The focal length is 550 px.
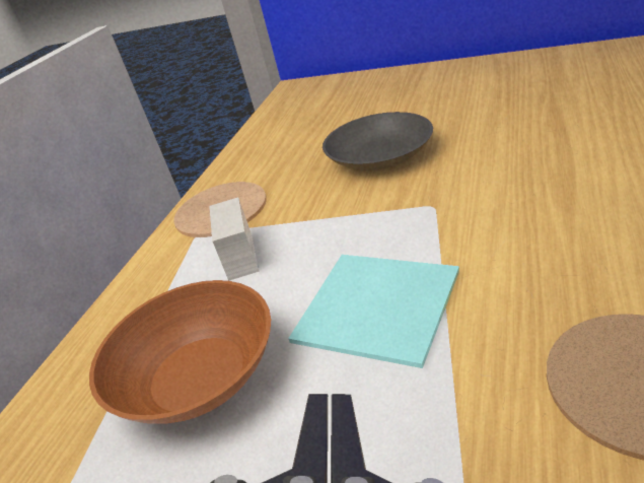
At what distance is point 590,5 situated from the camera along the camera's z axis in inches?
26.96

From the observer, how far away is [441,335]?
0.35 metres

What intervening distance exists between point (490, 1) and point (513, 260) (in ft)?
1.52

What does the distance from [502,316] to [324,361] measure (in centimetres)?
11.7

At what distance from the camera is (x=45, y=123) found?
2.453ft

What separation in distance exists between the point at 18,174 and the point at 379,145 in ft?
1.54

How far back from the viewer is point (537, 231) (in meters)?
0.41

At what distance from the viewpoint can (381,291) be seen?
385 mm

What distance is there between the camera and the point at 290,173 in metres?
0.57

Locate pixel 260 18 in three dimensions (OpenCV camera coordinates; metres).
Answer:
(-0.249, -0.895, 2.218)

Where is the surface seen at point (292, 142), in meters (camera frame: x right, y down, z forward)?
(-0.034, -0.114, 0.637)

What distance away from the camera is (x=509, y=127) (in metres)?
0.55

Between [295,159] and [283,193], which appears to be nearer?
[283,193]

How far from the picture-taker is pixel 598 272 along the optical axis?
0.36 m

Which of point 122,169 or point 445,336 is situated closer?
point 445,336

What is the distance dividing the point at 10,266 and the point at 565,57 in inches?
28.75

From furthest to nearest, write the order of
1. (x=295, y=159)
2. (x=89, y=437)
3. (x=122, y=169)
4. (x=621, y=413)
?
(x=122, y=169)
(x=295, y=159)
(x=89, y=437)
(x=621, y=413)
